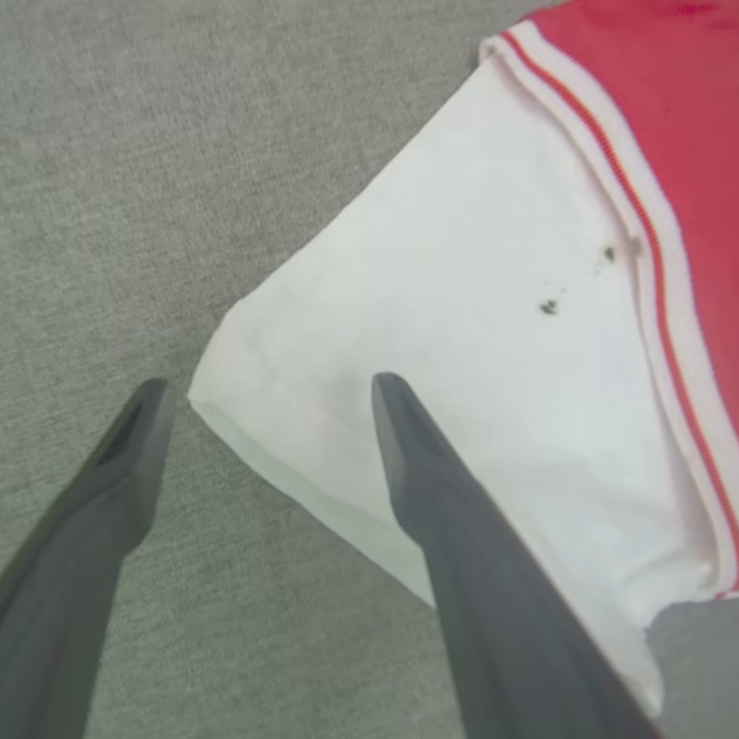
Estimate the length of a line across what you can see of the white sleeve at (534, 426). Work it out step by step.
True size ≈ 13.8 cm
Edge pixels: (333, 221), (700, 595)
Size in pixels = √((700 - 333)² + (595 - 221)²) = 524 px
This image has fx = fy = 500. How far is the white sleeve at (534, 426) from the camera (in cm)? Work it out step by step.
Depth = focal length × true size / size in pixels = 500 × 13.8 / 524 = 13.2 cm
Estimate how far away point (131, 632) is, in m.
0.125
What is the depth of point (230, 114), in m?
0.138
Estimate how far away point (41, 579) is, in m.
0.062
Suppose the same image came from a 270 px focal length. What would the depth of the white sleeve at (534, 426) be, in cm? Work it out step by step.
Depth = focal length × true size / size in pixels = 270 × 13.8 / 524 = 7.1 cm
